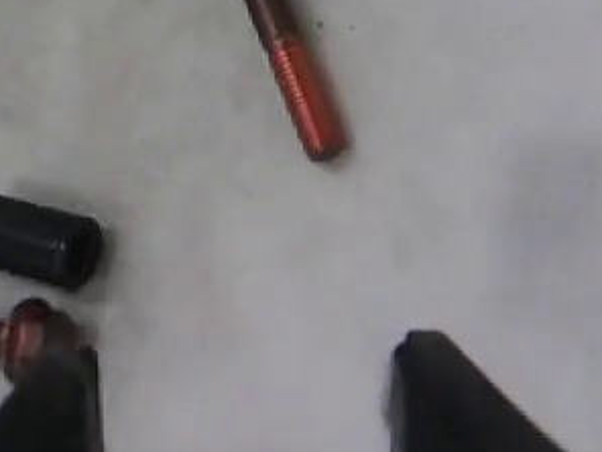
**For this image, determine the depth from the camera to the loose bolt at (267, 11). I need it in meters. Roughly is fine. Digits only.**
0.22

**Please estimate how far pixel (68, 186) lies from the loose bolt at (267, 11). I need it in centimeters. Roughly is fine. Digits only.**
6

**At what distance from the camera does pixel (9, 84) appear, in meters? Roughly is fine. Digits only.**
0.24

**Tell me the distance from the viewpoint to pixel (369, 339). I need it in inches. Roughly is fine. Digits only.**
8

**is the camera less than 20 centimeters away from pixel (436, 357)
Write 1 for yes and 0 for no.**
1

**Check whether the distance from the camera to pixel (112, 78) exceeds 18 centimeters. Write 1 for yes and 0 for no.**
1

